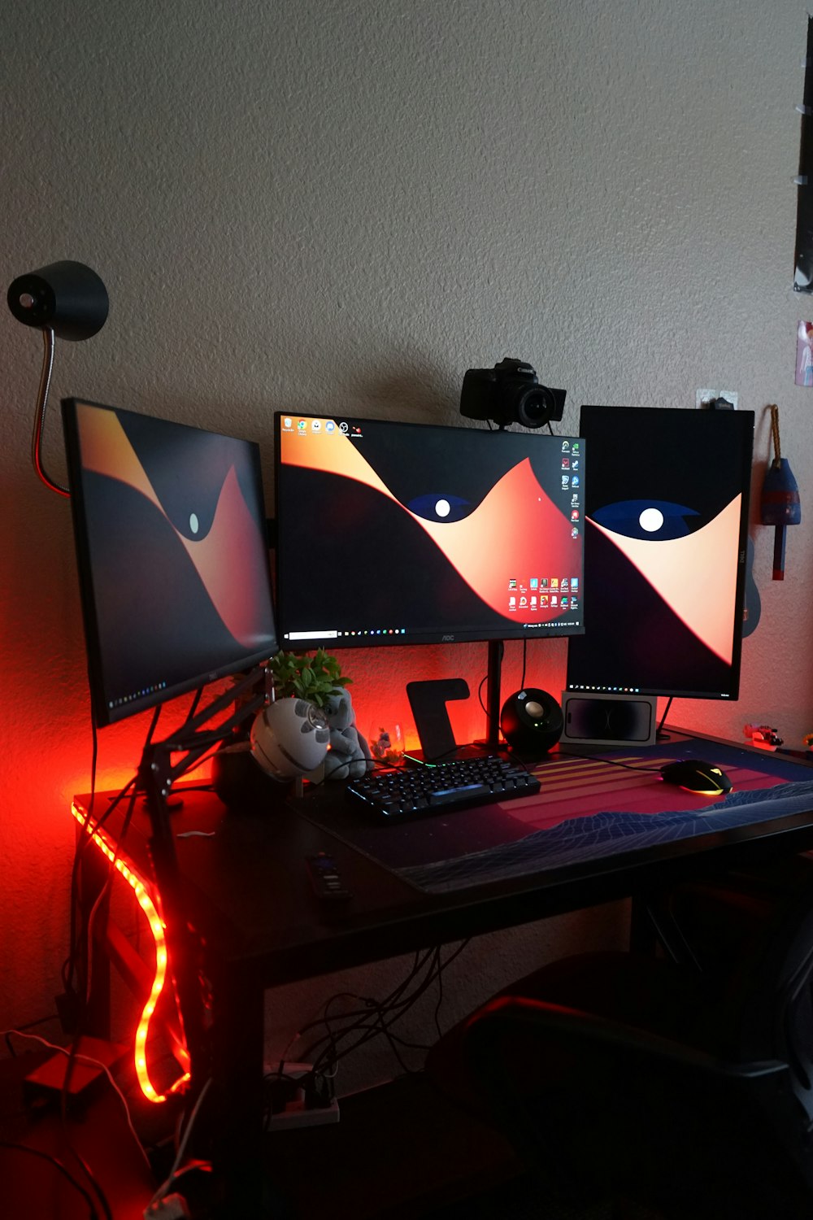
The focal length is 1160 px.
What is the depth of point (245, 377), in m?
1.903
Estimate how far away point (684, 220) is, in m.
2.373
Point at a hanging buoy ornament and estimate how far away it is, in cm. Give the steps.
Pixel: (779, 498)
Edge pixels: (774, 404), (781, 580)
Span in pixels = sqrt((781 - 774)^2 + (580 - 404)^2) = 176 px
Actual span ≈ 37.5 cm
Depth = focal length * actual span / span in pixels = 1160 * 37.5 / 176 = 247.2 cm
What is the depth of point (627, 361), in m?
2.319
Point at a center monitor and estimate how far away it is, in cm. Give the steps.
Pixel: (424, 532)
Edge pixels: (278, 525), (583, 539)
Span in pixels = sqrt((583 - 278)^2 + (539 - 525)^2) = 305 px
Actual span ≈ 50.5 cm
Depth = focal length * actual span / span in pixels = 1160 * 50.5 / 305 = 192.1 cm
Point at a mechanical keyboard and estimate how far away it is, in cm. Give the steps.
Pixel: (441, 786)
Edge pixels: (349, 795), (536, 778)
Span in pixels = sqrt((536 - 349)^2 + (795 - 778)^2) = 188 px
Actual span ≈ 27.5 cm
Depth = focal length * actual span / span in pixels = 1160 * 27.5 / 188 = 169.7 cm
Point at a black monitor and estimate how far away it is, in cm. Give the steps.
Pixel: (165, 555)
Edge pixels: (148, 416), (182, 692)
Span in pixels = sqrt((182 - 148)^2 + (692 - 416)^2) = 278 px
Actual span ≈ 35.2 cm
Depth = focal length * actual span / span in pixels = 1160 * 35.2 / 278 = 146.9 cm
